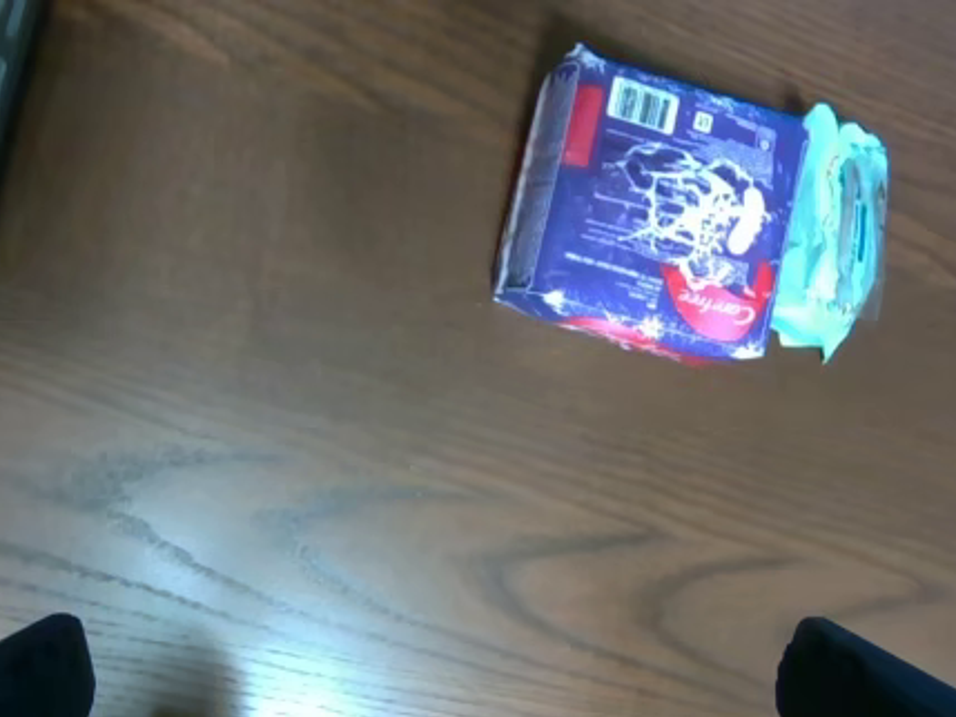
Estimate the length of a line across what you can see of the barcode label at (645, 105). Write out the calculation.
Real size ≈ 3.1 cm
Edges: (612, 95), (676, 115)
Size in the image = √((676 − 612)² + (115 − 95)²) = 67 px
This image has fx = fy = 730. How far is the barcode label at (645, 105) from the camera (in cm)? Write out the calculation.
Distance from the camera = focal length × real size ÷ size in the image = 730 × 3.1 ÷ 67 = 33.8 cm
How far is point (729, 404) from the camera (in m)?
0.409
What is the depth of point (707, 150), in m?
0.332
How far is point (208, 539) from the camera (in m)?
0.363
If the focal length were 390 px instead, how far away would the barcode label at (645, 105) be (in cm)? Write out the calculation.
Distance from the camera = focal length × real size ÷ size in the image = 390 × 3.1 ÷ 67 = 18.0 cm
